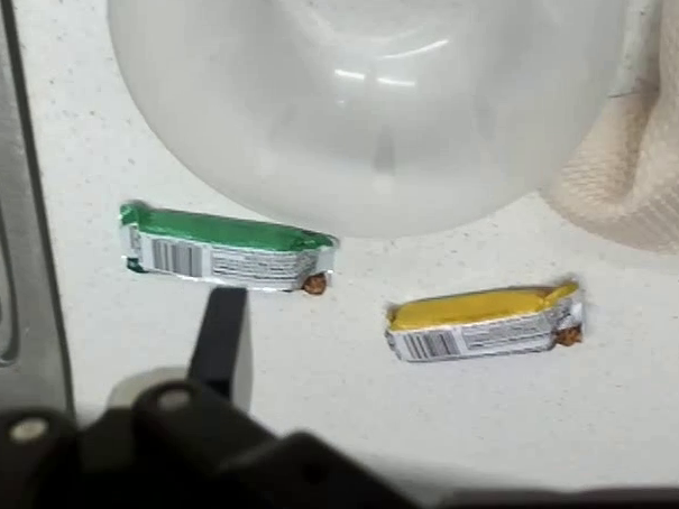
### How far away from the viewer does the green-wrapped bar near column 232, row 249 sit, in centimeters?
roughly 49.8 centimeters

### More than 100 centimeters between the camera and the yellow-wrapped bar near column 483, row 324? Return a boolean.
false

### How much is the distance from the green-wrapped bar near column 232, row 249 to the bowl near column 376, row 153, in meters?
roughly 0.123 meters

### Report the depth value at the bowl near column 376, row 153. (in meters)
roughly 0.422 meters

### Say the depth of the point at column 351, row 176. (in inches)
roughly 16.6 inches

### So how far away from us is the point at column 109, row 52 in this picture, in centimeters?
roughly 43.2 centimeters

